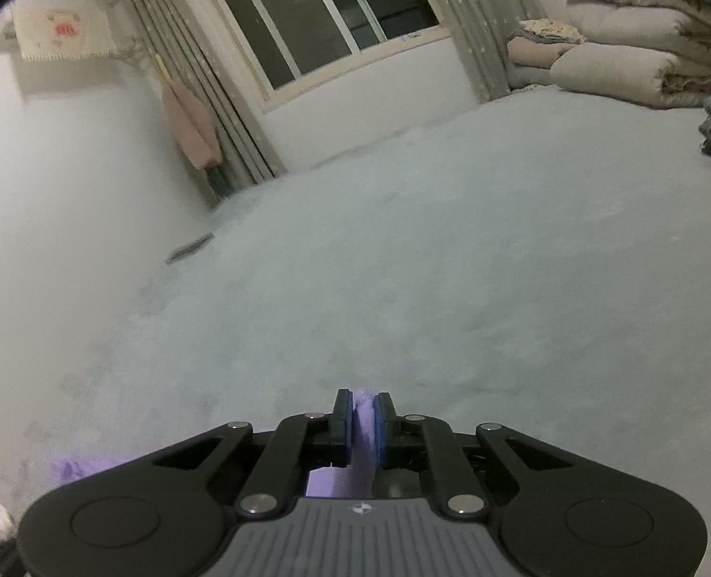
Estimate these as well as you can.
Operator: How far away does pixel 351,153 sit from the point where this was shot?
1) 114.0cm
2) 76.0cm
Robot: 1
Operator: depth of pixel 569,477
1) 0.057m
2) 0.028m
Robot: 1
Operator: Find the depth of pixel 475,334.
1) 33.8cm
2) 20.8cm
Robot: 2
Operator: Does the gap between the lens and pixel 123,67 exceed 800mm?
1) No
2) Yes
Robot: 2
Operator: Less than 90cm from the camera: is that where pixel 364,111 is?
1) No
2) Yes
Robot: 1
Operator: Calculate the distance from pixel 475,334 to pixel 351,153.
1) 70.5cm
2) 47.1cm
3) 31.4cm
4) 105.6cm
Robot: 4
